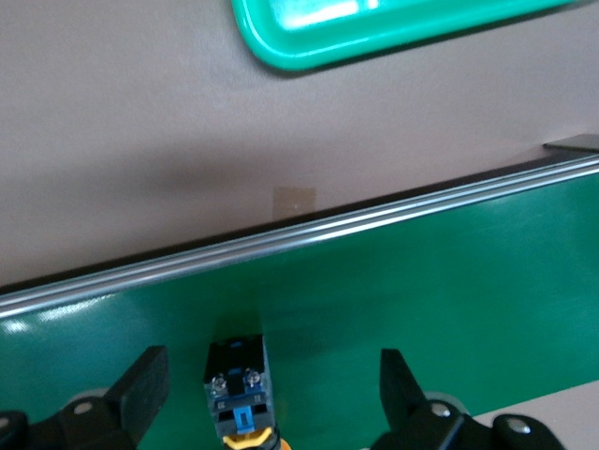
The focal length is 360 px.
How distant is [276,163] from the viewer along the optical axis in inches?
9.44

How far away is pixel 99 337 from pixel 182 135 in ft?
0.409

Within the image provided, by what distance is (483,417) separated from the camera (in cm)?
27.2

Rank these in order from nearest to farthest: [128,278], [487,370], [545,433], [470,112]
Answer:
[545,433] < [128,278] < [487,370] < [470,112]

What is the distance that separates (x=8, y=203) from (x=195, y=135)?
12.4 centimetres

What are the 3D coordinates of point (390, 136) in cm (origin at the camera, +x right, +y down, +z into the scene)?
(6.0, -6.1, 24.5)

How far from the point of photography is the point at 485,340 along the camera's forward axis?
220 mm

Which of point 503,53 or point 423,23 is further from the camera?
point 503,53

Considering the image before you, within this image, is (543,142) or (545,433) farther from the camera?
(543,142)

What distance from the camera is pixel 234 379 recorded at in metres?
0.168

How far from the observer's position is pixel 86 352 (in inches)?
7.34

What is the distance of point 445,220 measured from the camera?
0.192m

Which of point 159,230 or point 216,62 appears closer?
point 216,62

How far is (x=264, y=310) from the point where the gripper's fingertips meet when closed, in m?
0.034

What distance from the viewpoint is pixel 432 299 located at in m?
0.206

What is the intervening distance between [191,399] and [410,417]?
0.143 m

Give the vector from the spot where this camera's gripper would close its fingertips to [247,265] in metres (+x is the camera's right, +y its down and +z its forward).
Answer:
(-0.017, -0.040, 0.019)

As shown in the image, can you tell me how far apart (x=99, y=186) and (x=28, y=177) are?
4.1cm

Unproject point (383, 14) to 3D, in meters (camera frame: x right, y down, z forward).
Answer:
(0.049, -0.129, 0.218)

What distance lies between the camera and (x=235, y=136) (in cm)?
23.1

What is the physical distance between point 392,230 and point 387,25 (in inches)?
4.71

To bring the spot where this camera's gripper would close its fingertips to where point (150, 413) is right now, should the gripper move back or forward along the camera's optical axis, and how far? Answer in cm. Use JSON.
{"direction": "back", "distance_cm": 3.1}

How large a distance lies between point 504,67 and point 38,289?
31.0cm

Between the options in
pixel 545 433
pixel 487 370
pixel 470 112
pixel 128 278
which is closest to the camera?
pixel 545 433

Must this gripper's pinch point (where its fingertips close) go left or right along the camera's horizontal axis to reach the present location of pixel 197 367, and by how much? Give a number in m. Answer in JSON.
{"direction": "left", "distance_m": 0.046}

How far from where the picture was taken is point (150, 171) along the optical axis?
9.06 inches

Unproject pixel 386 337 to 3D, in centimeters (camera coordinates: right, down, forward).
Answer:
(4.9, 6.4, 20.9)
